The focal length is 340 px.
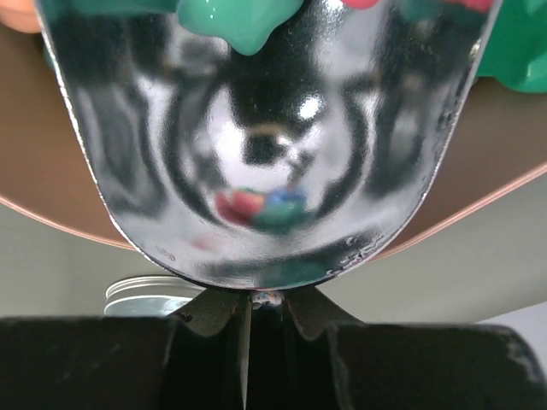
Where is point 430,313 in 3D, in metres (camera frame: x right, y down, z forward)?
(0.128, 0.086, 0.270)

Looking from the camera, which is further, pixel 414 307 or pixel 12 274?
pixel 414 307

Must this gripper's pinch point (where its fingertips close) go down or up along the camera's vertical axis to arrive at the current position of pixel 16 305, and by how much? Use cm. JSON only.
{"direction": "down", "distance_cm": 4.9}

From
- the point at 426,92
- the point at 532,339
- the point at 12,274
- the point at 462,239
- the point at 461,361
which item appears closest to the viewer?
the point at 461,361

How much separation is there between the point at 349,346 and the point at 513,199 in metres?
0.148

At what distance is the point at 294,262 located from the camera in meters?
0.086

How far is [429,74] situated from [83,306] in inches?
10.22

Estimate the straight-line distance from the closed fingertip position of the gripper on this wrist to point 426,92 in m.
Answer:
0.098

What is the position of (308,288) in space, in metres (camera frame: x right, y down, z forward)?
(0.010, 0.023, 0.094)

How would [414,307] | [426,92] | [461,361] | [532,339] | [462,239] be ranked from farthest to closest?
[532,339], [414,307], [462,239], [426,92], [461,361]

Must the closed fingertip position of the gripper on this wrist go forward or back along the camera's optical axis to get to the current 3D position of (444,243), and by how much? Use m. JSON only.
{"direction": "forward", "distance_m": 0.024}

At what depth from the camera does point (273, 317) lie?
0.078 m

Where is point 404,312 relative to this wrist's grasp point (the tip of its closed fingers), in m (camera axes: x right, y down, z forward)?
(0.109, 0.063, 0.118)

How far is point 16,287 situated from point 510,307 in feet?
1.168

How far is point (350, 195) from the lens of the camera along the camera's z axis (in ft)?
0.251

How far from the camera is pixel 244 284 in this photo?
8.7cm

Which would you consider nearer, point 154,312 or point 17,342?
point 17,342

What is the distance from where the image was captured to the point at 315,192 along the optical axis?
0.249 feet

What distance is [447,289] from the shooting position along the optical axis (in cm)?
22.7

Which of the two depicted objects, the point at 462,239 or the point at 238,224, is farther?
the point at 462,239

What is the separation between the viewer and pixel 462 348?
0.105ft

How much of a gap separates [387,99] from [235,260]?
5.0 cm

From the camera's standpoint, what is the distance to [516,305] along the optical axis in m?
0.260

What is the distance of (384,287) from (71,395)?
21.6cm

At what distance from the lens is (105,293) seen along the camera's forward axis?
220mm

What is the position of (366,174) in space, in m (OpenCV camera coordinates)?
(0.021, -0.007, 0.074)
